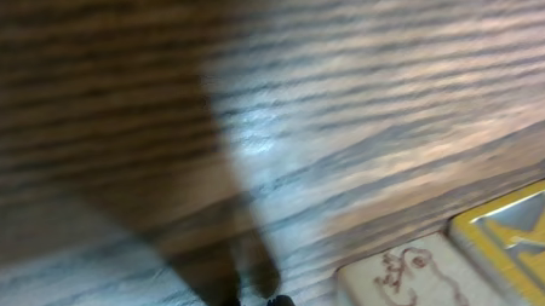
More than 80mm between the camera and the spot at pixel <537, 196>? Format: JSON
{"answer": true}
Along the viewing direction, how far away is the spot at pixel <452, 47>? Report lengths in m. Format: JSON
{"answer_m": 0.070}
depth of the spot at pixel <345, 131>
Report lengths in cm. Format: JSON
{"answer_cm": 7.3}
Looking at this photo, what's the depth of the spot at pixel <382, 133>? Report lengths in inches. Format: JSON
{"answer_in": 3.0}
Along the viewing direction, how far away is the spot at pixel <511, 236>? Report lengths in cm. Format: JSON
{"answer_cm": 9.2}
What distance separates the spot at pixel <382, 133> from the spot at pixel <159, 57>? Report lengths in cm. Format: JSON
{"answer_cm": 4.3}
